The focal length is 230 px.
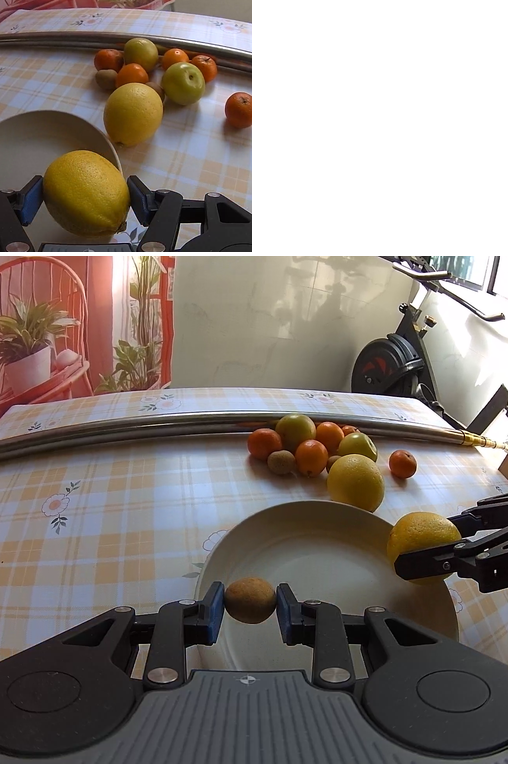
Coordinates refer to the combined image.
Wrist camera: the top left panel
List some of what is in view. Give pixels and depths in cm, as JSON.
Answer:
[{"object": "large yellow citrus fruit", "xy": [86, 193], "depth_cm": 11.0}]

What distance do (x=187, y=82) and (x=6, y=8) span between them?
0.716m

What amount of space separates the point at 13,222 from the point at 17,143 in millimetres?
200

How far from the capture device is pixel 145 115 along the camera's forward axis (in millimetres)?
204

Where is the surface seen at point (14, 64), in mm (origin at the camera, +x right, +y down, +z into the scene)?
(-199, -113, 372)

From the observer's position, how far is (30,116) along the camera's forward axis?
9.64 inches

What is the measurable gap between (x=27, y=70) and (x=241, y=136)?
33.0 cm

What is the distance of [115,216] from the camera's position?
0.360ft

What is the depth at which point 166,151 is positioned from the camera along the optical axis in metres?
0.227

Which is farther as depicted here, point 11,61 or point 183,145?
point 11,61

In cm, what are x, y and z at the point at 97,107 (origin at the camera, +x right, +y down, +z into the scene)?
(-3.4, -2.2, 27.7)

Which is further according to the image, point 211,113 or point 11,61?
point 11,61

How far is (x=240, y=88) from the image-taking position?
0.265 m

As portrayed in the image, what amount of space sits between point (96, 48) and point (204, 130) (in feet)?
0.698

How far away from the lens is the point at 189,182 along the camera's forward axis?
8.01 inches

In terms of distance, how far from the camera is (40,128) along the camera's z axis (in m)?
0.247

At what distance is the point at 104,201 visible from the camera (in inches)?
4.31

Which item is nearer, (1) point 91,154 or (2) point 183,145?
(1) point 91,154
